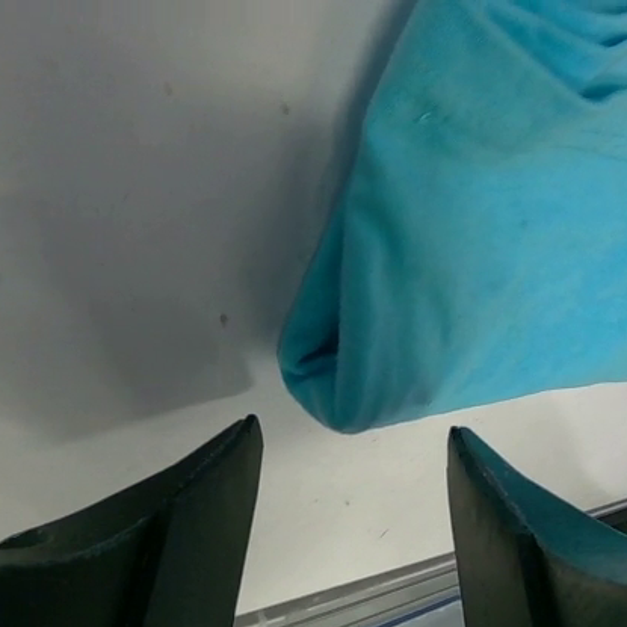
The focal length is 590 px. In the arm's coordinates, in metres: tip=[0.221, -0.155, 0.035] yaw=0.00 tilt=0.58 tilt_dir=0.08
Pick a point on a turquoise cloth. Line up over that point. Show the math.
Turquoise cloth: pixel (579, 169)
Going straight down, the gripper lands at: (326, 400)
Error right in the image ≈ 0.077 m
Error up in the image ≈ 0.044 m
Image right, in the arm's axes = (cos(yaw), sin(yaw)) = (cos(0.00), sin(0.00)) = (1.000, 0.000)
Image up, in the arm's axes = (-sin(yaw), cos(yaw)) = (0.000, 1.000)
Move = error right × image right + error up × image up = 0.077 × (1.000, 0.000) + 0.044 × (0.000, 1.000) = (0.077, 0.044) m
Target = tip + move = (0.221, -0.155) + (0.077, 0.044) = (0.298, -0.111) m
Length of the move = √(0.077² + 0.044²) = 0.089 m
Lined up before the move (within 0.02 m)? 0.089 ≥ 0.02, so no
